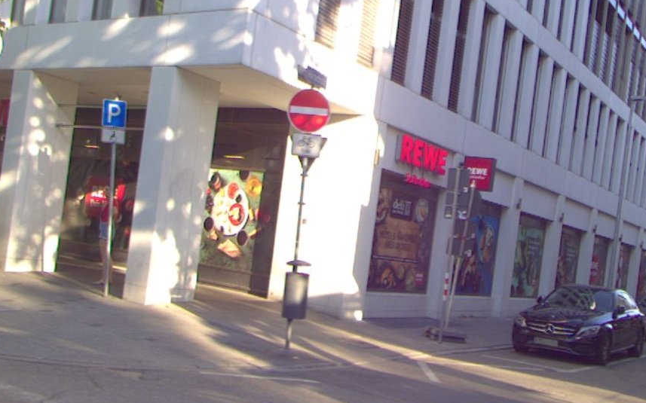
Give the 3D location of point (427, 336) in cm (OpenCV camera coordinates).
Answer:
(200, 248, 1396)

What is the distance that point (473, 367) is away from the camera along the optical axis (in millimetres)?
11201

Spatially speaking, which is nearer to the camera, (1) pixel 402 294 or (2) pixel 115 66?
(2) pixel 115 66

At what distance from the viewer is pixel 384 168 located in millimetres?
15261

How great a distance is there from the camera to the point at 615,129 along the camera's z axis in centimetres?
2776

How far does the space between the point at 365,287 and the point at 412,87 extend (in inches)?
166

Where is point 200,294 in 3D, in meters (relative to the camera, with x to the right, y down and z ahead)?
(-2.41, 1.77, 14.92)

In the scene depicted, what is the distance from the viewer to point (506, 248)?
20.5m

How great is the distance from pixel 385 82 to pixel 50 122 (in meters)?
6.65

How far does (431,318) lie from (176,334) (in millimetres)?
8463

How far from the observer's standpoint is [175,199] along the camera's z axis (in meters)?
12.7

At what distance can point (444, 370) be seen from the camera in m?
10.5

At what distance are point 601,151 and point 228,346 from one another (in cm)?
2053

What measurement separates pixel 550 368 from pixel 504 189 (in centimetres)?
862

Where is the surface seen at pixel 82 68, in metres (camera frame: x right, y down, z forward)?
(-4.28, -2.28, 13.98)

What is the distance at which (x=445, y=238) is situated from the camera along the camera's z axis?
57.3 ft

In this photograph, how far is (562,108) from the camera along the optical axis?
2316cm

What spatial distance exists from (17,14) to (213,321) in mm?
8359

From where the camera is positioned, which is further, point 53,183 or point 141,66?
point 53,183

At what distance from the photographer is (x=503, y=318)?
20.5 m

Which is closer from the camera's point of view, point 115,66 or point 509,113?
point 115,66

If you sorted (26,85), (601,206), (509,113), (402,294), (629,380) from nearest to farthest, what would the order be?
1. (629,380)
2. (26,85)
3. (402,294)
4. (509,113)
5. (601,206)

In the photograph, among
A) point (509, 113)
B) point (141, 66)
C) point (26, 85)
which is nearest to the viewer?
point (141, 66)
